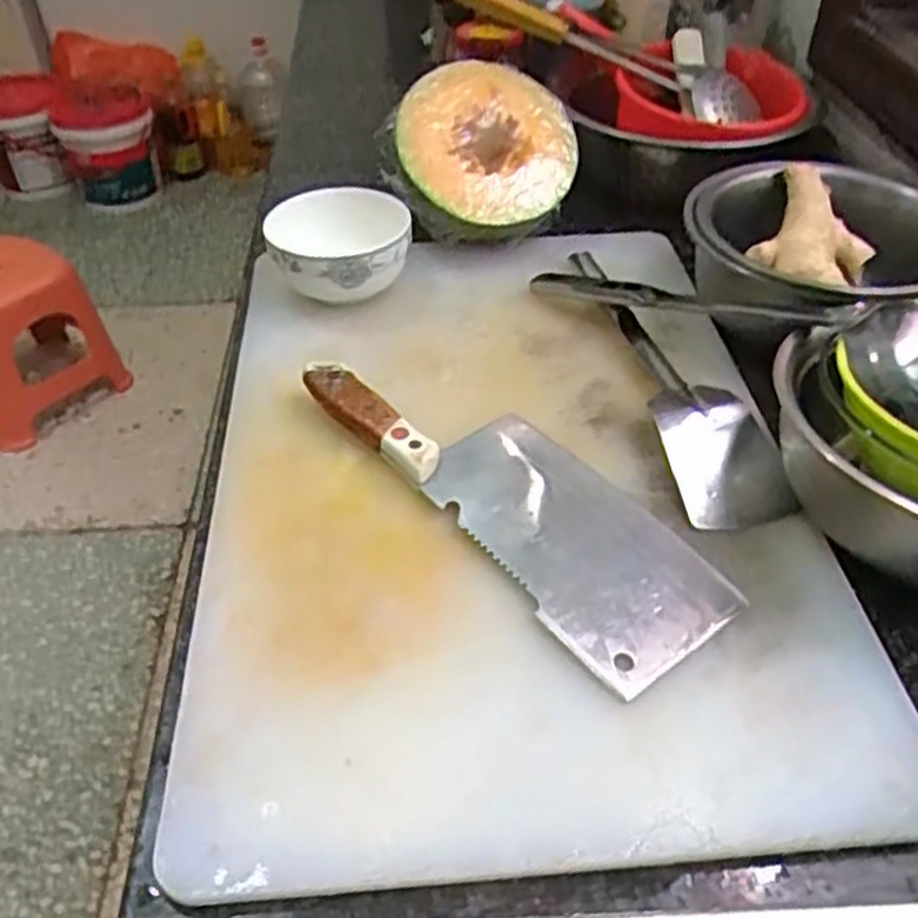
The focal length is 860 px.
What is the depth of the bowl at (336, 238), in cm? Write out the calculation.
Endpoints: (264, 241), (411, 241)
Physical span ≈ 11.8 cm
Span in the image = 411 - 264 = 147 px
Distance = focal length · physical span / span in the image = 860 · 11.8 / 147 = 69.0 cm
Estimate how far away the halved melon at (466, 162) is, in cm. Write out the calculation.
Endpoints: (378, 148), (578, 148)
Physical span ≈ 17.5 cm
Span in the image = 578 - 378 = 200 px
Distance = focal length · physical span / span in the image = 860 · 17.5 / 200 = 75.2 cm
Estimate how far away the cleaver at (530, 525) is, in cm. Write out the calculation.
Endpoints: (323, 363), (653, 685)
Physical span ≈ 27.9 cm
Span in the image = √((653 - 323)² + (685 - 363)²) = 461 px
Distance = focal length · physical span / span in the image = 860 · 27.9 / 461 = 52.0 cm
